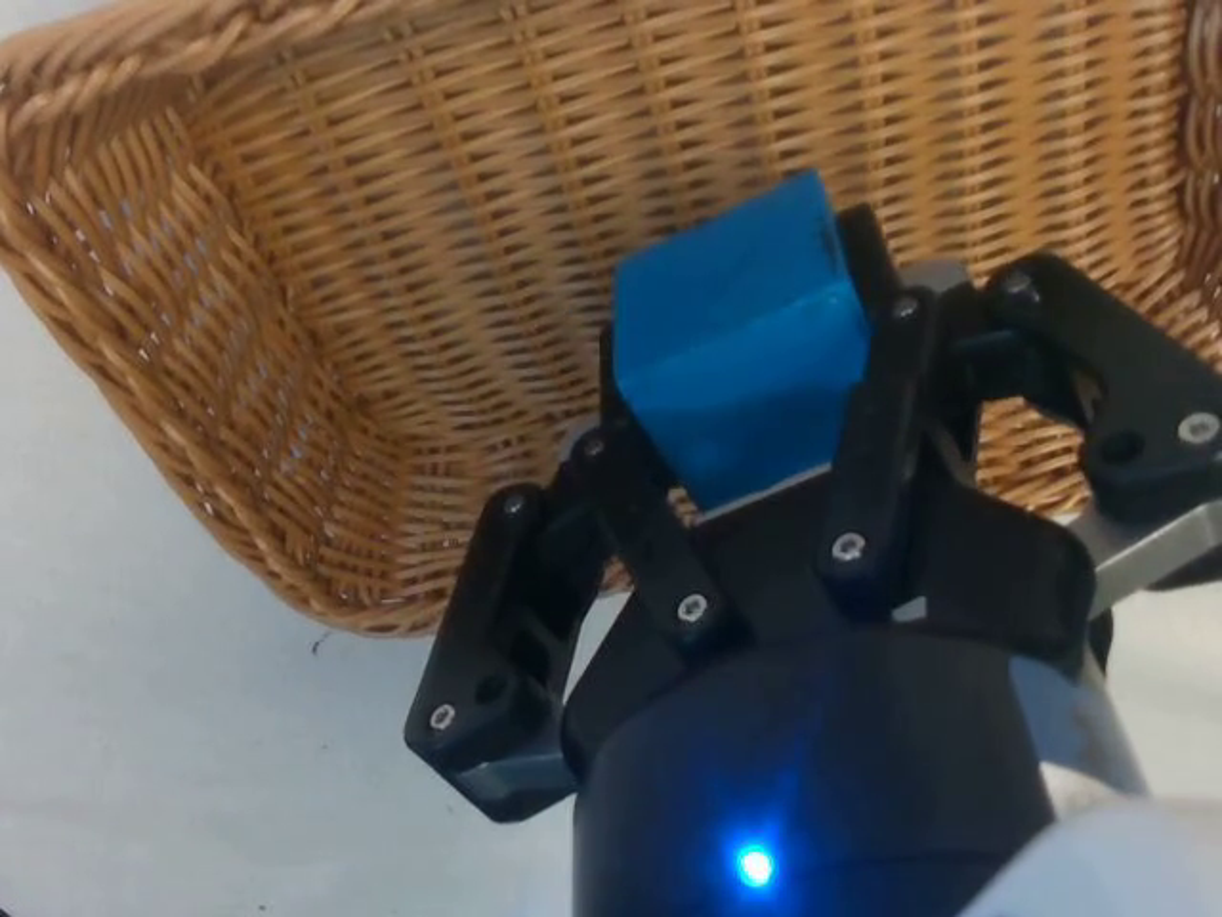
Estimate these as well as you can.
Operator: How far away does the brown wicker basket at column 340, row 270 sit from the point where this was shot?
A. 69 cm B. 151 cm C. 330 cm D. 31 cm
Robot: D.
